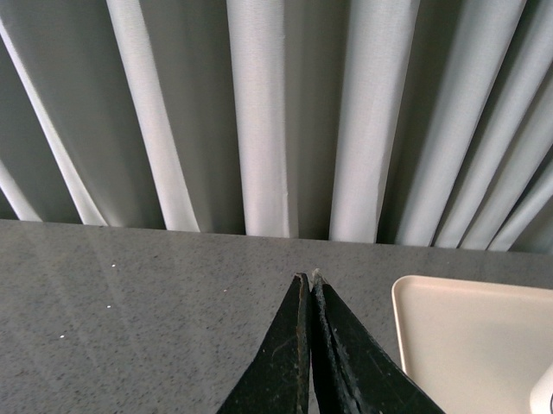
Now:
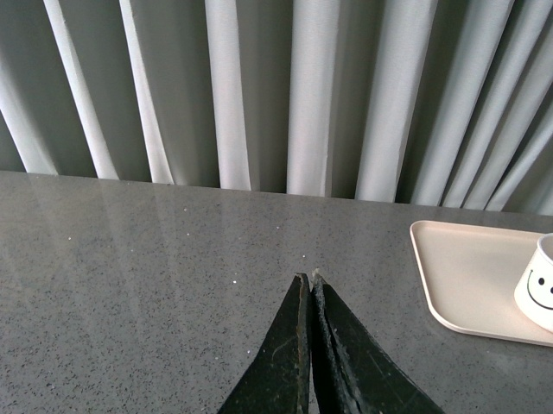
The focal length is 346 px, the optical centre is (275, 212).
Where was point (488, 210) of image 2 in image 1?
[492, 250]
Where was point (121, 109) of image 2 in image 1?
[30, 139]
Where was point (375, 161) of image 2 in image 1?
[349, 197]
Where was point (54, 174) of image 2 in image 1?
out of view
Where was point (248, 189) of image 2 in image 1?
[196, 230]
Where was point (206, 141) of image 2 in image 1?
[142, 174]
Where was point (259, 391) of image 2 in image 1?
on the gripper
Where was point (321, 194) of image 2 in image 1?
[286, 235]
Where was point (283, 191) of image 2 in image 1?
[241, 233]
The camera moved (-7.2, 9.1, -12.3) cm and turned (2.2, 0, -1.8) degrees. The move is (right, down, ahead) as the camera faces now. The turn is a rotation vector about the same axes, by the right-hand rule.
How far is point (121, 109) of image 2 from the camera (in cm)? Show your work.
Match in image 1: (30, 139)
Lens distortion: small
With the camera's turn undone = (30, 139) rotated by (-2.2, 0, 1.8) degrees = (34, 145)
Parallax in x = 34 − 121 = -87 px
Pixels from centre = 34 − 275 = -241 px
Depth = (focal length × move right − pixels from centre × move ahead) ÷ parallax = (346 × (-7.2) − (-241) × (-12.3)) ÷ (-87) = (-2491.2 − 2964.3) ÷ (-87) = -5455.5 ÷ (-87) = 62.7 cm
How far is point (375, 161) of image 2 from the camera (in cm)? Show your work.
Match in image 1: (349, 197)
Lens distortion: small
With the camera's turn undone = (349, 197) rotated by (-2.2, 0, 1.8) degrees = (349, 213)
Parallax in y = 213 − 161 = 52 px
Pixels from centre = 213 − 212 = 1 px
Depth = (focal length × move down − pixels from centre × move ahead) ÷ parallax = (346 × 9.1 − 1 × (-12.3)) ÷ 52 = (3148.6 − (-12.3)) ÷ 52 = 3160.9 ÷ 52 = 60.8 cm
